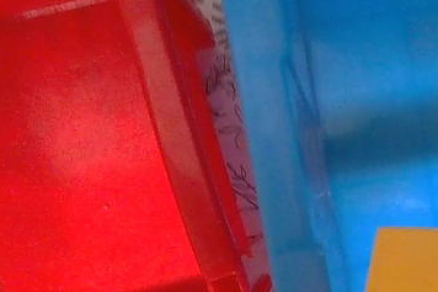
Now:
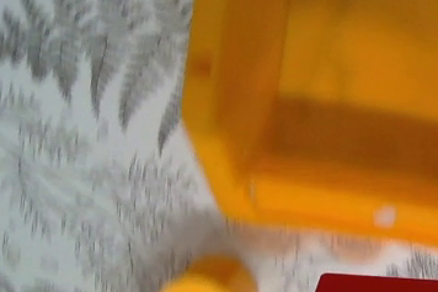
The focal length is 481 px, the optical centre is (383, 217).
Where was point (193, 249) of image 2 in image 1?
out of view
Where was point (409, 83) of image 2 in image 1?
out of view
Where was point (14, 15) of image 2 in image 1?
out of view
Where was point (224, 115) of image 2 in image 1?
out of view
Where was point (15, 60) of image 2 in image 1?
out of view
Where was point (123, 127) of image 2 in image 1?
out of view
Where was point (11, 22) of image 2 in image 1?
out of view
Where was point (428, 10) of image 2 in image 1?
out of view
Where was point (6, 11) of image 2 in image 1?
out of view
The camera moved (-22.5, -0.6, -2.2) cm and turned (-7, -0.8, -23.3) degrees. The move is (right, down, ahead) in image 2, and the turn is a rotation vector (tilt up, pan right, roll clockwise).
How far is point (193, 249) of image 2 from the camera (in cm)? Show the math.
In image 1: out of view, so can't triangulate
Estimated depth ≈ 22.6 cm
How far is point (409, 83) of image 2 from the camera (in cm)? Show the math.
In image 1: out of view, so can't triangulate
Estimated depth ≈ 21.0 cm
